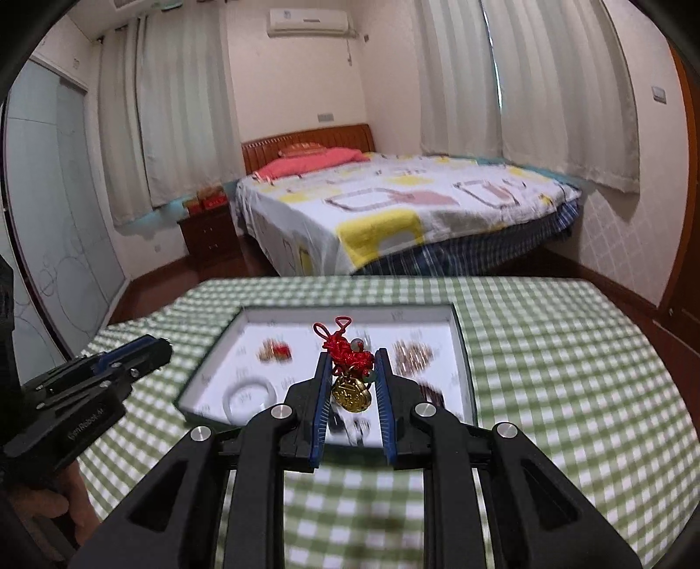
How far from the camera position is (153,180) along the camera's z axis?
5.515ft

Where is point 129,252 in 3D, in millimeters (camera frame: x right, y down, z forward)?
(-2149, -400, 1898)

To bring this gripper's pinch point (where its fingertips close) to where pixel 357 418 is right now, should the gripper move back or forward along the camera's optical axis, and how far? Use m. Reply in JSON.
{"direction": "forward", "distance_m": 0.130}

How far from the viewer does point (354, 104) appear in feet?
7.88

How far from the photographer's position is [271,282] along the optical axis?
23.36 inches

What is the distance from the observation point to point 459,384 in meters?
0.27

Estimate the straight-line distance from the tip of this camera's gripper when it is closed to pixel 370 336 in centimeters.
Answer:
24.1

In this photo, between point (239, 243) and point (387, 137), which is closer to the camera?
point (239, 243)

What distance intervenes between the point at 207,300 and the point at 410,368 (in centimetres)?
49.2

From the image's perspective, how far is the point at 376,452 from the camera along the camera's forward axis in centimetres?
20.9

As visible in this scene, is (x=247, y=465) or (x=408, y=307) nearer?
(x=247, y=465)

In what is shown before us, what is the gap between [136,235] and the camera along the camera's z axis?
188.4 centimetres

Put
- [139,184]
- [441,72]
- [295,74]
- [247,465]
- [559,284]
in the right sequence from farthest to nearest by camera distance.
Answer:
[295,74] → [139,184] → [441,72] → [559,284] → [247,465]

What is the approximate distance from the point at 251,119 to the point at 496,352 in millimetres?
2679

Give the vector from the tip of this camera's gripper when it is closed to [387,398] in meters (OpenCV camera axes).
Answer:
(0.011, -0.001, -0.043)

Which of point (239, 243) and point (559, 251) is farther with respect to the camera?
point (239, 243)

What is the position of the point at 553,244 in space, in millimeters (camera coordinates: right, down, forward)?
(1255, -308, 1327)

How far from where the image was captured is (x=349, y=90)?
2296 mm

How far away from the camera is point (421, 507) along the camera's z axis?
16.9 centimetres

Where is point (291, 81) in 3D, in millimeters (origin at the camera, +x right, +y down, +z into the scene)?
(-613, -2112, 2002)

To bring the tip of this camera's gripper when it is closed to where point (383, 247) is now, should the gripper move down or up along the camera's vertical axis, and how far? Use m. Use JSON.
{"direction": "up", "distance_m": 0.142}

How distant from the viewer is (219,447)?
62 mm

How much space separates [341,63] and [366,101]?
0.55 m

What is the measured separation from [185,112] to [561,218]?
9.316ft

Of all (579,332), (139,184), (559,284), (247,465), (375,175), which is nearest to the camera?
(247,465)

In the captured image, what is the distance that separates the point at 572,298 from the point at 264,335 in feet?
1.79

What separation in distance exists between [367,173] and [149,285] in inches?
84.94
